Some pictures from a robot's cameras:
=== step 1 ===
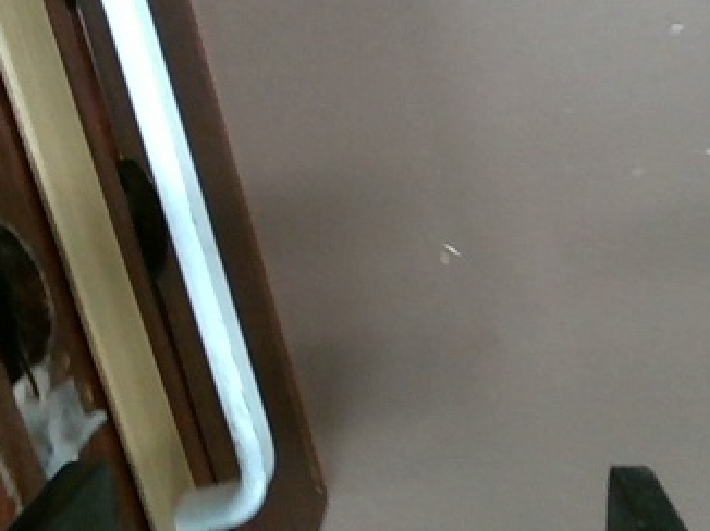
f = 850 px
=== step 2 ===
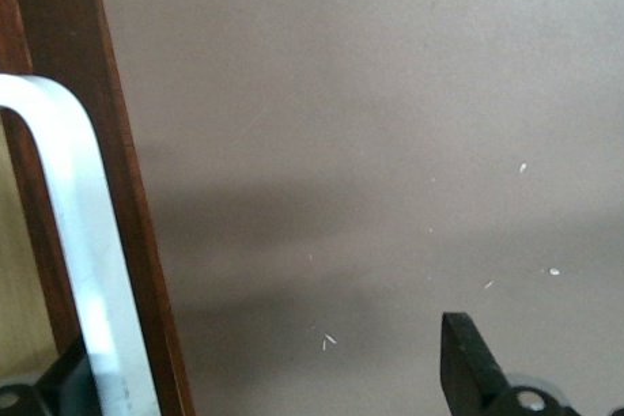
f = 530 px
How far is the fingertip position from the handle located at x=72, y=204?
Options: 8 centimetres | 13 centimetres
8 centimetres
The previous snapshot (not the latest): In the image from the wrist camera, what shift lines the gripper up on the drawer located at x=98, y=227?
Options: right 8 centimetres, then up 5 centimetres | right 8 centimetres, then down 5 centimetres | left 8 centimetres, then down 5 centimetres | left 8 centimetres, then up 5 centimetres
left 8 centimetres, then up 5 centimetres
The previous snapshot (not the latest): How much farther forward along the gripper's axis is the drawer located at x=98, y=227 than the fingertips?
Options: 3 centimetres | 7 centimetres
7 centimetres
